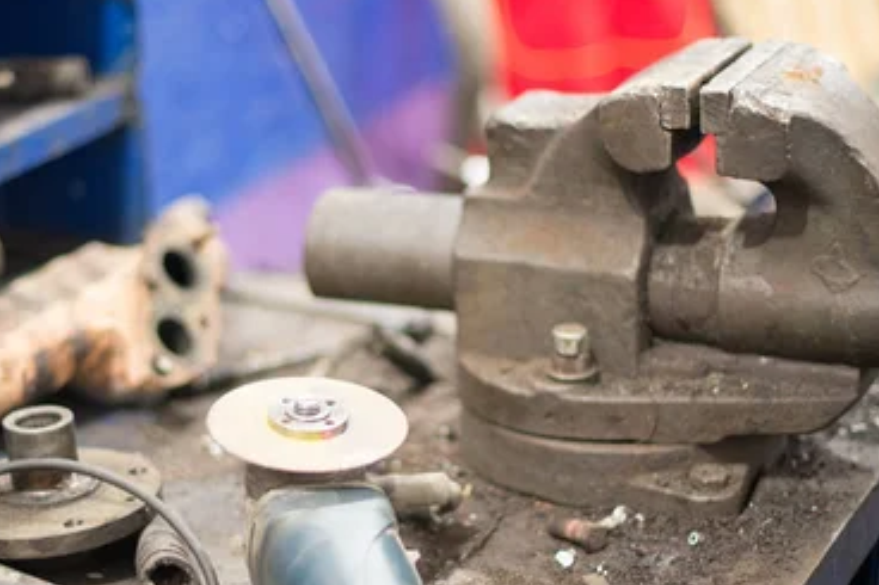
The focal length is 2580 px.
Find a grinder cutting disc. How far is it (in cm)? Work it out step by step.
Location: (306, 426)
Opposite edges: (209, 421), (407, 428)
Size in the image = sqrt((407 - 209)^2 + (428 - 421)^2) = 198 px
Real size: about 12.3 cm
Distance from the camera = focal length * real size / size in the image = 2580 * 12.3 / 198 = 160.3 cm
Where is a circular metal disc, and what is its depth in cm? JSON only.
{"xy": [56, 521], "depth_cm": 165.5}
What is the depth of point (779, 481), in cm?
174.3
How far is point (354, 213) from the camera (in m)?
1.81
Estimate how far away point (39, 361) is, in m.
1.85
